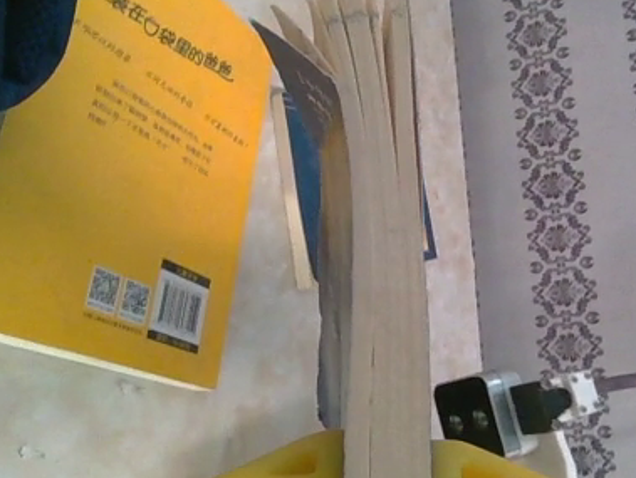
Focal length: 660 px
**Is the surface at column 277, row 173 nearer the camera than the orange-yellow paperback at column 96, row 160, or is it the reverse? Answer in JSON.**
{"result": "orange-yellow paperback at column 96, row 160"}

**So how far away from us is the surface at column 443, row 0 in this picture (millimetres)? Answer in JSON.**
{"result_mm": 702}

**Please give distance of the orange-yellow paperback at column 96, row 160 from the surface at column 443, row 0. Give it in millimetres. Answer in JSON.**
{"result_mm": 519}

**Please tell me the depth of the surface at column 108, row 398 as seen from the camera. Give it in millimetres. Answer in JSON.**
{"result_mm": 305}

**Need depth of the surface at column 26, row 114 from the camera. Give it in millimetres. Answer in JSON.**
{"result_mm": 271}

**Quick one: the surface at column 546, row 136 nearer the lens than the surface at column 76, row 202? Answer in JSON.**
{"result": false}

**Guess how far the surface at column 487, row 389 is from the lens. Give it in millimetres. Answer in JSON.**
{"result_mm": 291}

